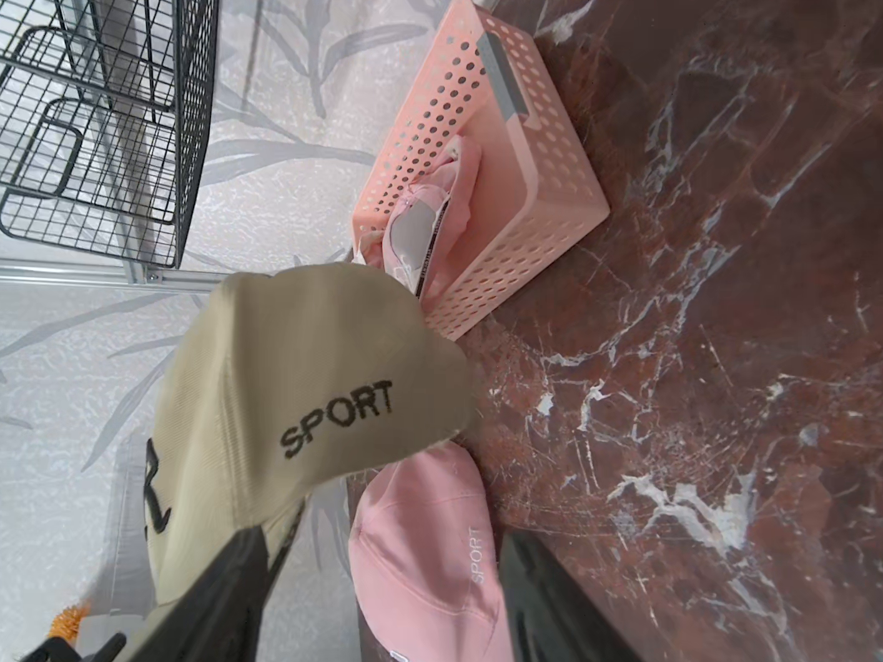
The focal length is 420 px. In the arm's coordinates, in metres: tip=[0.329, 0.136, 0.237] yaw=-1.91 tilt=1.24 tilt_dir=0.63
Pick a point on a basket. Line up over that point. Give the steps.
Basket: pixel (521, 245)
Spot straight below the gripper: (875, 458)
Offset right in the image ≈ -0.151 m
Offset up in the image ≈ 0.116 m
Image right, in the arm's axes = (cos(yaw), sin(yaw)) = (cos(-1.91), sin(-1.91)) = (-0.333, -0.943)
Image up, in the arm's axes = (-sin(yaw), cos(yaw)) = (0.943, -0.333)
Move = offset right * image right + offset up * image up = -0.151 * (-0.333, -0.943) + 0.116 * (0.943, -0.333) = (0.160, 0.104) m
New position = tip + move = (0.329, 0.136) + (0.160, 0.104) = (0.489, 0.240) m
Length of the move = sqrt(0.160^2 + 0.104^2) = 0.191 m
Lined up already (within 0.02 m)? 0.191 >= 0.02, so no
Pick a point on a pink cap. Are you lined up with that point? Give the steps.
Pink cap: pixel (421, 541)
Spot straight below the gripper: (875, 458)
Offset right in the image ≈ -0.271 m
Offset up in the image ≈ -0.120 m
Image right, in the arm's axes = (cos(yaw), sin(yaw)) = (cos(-1.91), sin(-1.91)) = (-0.333, -0.943)
Image up, in the arm's axes = (-sin(yaw), cos(yaw)) = (0.943, -0.333)
Move = offset right * image right + offset up * image up = -0.271 * (-0.333, -0.943) + (-0.120) * (0.943, -0.333) = (-0.023, 0.296) m
New position = tip + move = (0.329, 0.136) + (-0.023, 0.296) = (0.306, 0.432) m
Length of the move = sqrt((-0.023)^2 + 0.296^2) = 0.297 m
Lined up (within 0.02 m)? 0.297 >= 0.02, so no
